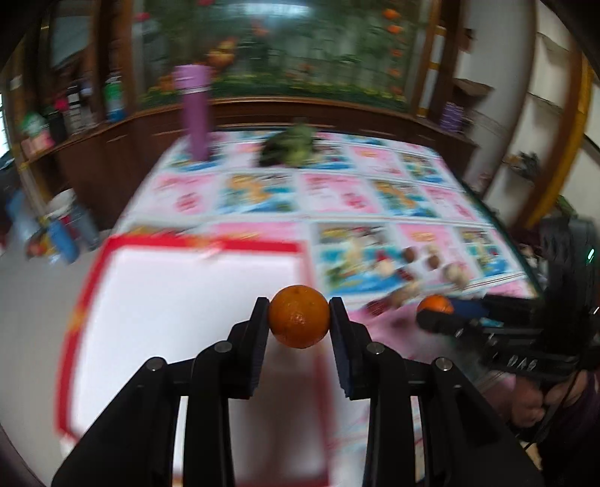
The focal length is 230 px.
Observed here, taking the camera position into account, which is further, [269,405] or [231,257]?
[231,257]

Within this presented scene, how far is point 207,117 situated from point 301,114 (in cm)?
86.4

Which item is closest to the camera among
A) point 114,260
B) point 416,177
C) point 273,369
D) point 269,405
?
point 269,405

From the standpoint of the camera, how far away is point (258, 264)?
0.883 ft

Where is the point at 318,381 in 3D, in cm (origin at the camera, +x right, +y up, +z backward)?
(1.9, -12.2, -18.2)

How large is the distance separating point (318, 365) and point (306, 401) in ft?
0.116

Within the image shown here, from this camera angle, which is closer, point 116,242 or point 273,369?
point 273,369

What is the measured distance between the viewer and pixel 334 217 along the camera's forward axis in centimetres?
34.8

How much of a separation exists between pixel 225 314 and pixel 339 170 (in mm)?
373

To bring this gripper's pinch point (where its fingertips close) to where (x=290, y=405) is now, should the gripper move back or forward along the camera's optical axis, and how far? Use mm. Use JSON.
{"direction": "forward", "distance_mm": 33}

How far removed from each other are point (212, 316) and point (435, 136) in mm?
1582

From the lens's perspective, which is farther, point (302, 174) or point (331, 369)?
point (302, 174)

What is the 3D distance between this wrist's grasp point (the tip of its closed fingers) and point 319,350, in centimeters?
9.4

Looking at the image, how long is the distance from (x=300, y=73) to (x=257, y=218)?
115.0 cm

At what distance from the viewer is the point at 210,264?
0.846 ft

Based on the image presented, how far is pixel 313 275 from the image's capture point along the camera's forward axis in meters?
0.272

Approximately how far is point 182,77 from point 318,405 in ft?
1.737

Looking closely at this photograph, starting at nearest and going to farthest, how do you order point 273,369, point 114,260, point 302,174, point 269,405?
point 269,405 < point 273,369 < point 114,260 < point 302,174

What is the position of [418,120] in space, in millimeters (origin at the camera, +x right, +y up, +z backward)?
(796, 832, -1194)

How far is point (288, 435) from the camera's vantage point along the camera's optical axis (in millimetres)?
144

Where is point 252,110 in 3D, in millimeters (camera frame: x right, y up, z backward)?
(-236, 716, -1043)

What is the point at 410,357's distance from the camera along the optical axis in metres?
0.204

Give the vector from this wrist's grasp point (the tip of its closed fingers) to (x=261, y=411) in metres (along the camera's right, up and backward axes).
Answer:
(-0.030, -0.103, -0.026)

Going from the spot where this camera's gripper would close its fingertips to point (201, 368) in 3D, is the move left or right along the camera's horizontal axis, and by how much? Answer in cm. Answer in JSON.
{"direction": "left", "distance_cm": 3.1}

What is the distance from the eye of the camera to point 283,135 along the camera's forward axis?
37.9 cm

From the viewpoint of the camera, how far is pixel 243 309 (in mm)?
224

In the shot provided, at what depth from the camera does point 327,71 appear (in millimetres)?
1024
